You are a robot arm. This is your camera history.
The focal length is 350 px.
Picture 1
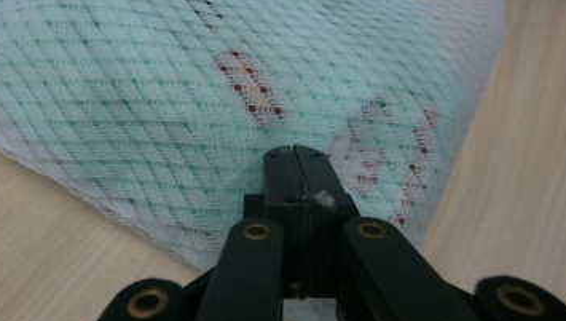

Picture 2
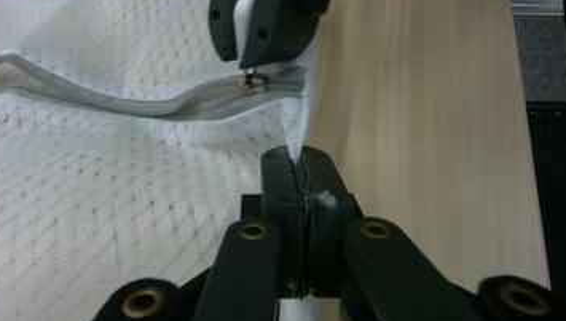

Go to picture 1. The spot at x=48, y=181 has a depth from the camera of 11.4 cm.
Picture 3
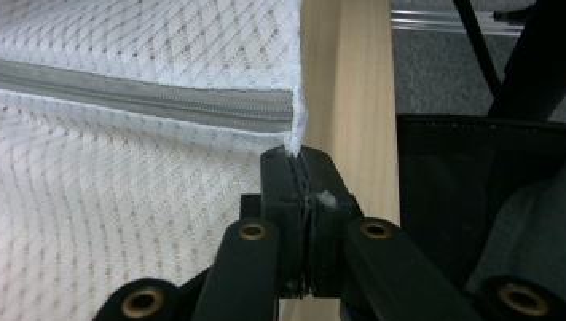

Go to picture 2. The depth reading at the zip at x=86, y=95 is 15.1 cm.
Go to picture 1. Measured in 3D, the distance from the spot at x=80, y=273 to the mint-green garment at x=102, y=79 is 6.7 cm.
